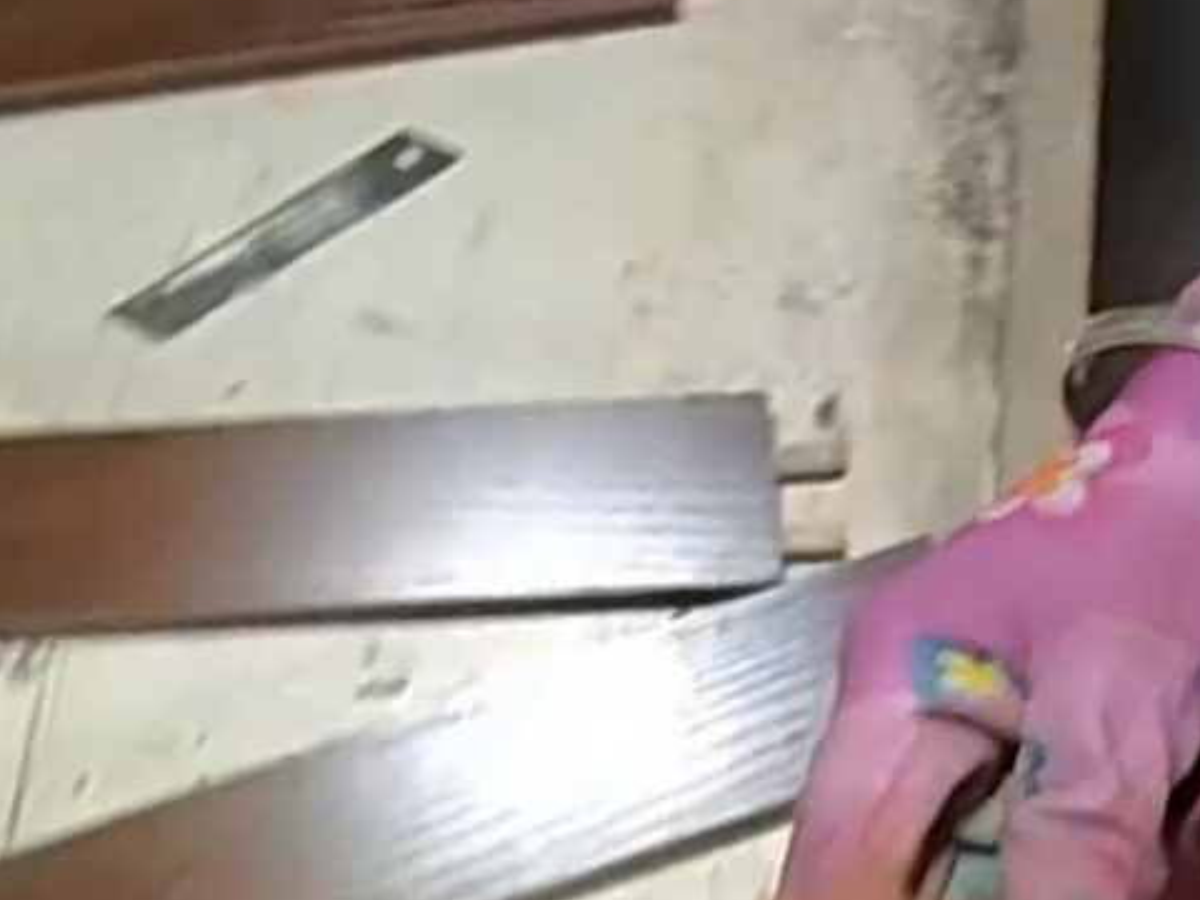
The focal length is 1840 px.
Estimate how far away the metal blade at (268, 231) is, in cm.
50.3
